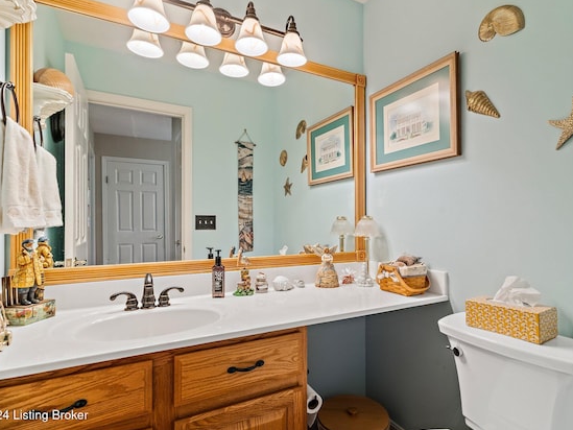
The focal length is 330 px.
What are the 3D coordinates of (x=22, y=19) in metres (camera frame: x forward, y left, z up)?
(0.90, 0.69, 0.51)

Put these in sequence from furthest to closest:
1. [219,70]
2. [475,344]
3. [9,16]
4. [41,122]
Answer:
[219,70] → [41,122] → [475,344] → [9,16]

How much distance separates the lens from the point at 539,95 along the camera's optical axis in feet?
3.62

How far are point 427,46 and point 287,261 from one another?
127 cm

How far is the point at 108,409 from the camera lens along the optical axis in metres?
0.91

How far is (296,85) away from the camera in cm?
185

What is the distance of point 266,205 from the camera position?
1808 mm

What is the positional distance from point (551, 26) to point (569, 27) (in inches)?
2.3

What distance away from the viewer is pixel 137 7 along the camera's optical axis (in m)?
1.37

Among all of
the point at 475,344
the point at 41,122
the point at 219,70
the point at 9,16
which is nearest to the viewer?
the point at 9,16

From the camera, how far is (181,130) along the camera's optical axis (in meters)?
1.60

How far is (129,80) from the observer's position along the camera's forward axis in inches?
58.9

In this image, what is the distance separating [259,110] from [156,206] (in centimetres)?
73

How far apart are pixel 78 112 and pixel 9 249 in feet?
1.92

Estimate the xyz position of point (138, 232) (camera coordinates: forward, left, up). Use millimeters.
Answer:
(1475, 642, -75)

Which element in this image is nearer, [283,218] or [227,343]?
[227,343]

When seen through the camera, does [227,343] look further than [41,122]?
No

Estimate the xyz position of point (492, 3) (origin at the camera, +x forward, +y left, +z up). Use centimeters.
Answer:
(125, -81, 83)

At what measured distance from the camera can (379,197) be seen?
1860 mm

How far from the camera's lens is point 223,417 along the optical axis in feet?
3.40

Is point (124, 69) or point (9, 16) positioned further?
point (124, 69)

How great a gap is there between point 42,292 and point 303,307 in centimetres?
93

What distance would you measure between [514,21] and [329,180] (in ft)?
3.62
